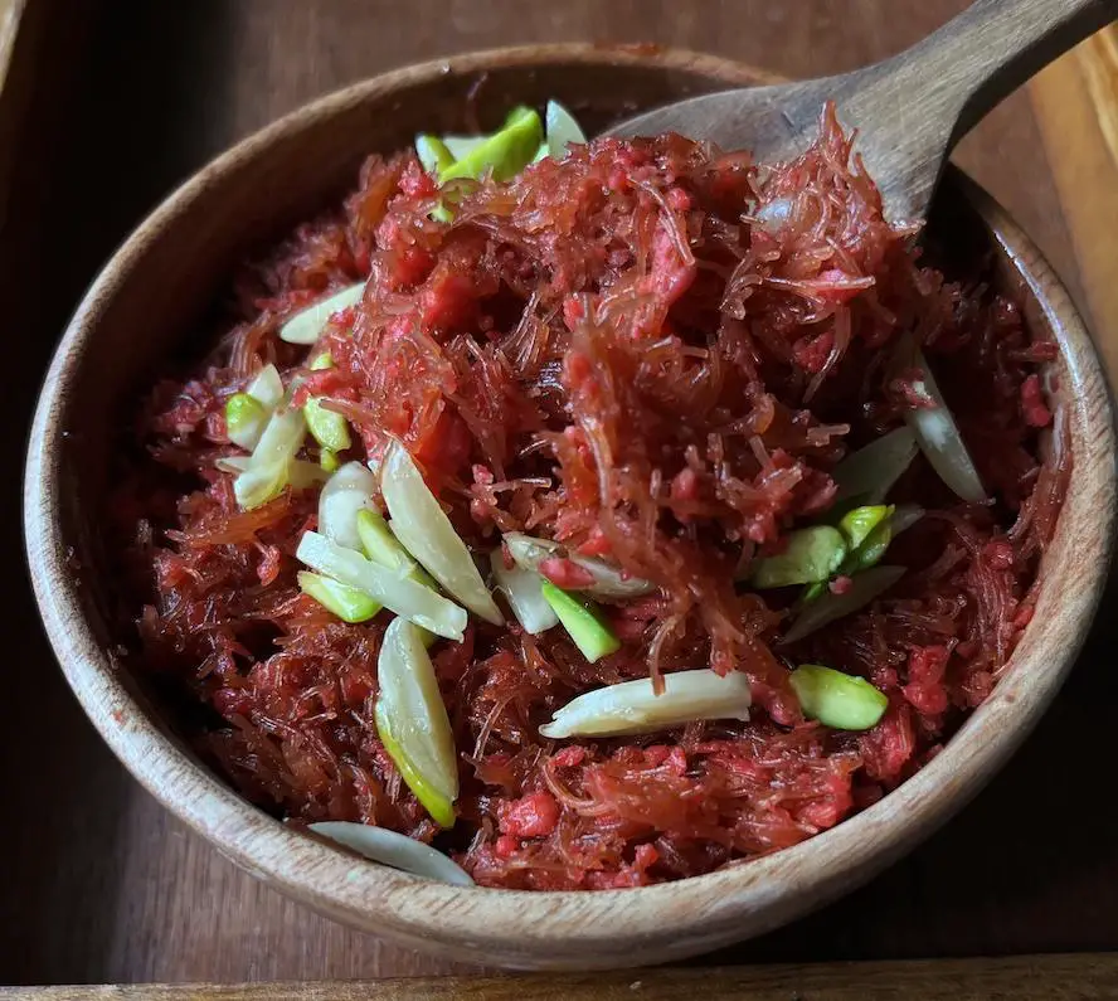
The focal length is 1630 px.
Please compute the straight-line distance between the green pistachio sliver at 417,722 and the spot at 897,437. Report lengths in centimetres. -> approx. 6.1 centimeters
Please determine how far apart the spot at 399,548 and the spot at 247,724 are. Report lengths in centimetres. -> approx. 2.5 centimeters
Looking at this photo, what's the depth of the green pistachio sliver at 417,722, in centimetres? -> approx. 17.1 centimeters
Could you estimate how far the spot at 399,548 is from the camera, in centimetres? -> approx. 17.6 centimeters
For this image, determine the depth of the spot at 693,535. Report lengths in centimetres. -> approx. 16.3 centimeters
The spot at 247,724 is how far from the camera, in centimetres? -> approx. 17.6 centimeters
